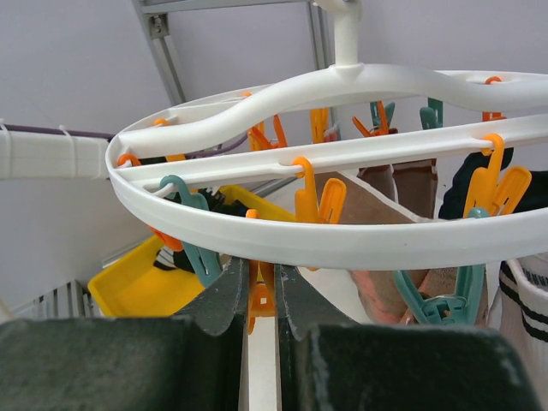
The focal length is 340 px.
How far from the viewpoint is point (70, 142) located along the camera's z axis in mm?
415

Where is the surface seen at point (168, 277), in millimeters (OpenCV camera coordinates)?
(-218, 144, 692)

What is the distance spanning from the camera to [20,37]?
20.60 inches

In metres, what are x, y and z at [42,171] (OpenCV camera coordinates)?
(-0.279, -0.044, 0.399)

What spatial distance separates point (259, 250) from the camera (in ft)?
0.40

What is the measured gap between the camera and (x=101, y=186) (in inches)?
27.24

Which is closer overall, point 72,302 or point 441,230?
point 441,230

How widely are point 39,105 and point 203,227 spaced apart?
61.3cm

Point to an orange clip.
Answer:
[261, 295]

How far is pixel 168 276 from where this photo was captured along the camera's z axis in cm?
69.4

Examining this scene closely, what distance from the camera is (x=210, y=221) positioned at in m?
0.13

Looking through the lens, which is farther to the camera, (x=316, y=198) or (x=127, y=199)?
(x=316, y=198)

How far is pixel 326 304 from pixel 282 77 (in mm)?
761

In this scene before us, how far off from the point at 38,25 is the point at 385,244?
659 millimetres

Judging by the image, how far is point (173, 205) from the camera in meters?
0.14

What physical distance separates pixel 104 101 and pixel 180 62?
161 millimetres

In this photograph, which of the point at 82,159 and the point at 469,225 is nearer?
the point at 469,225

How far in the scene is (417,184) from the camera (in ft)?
1.06
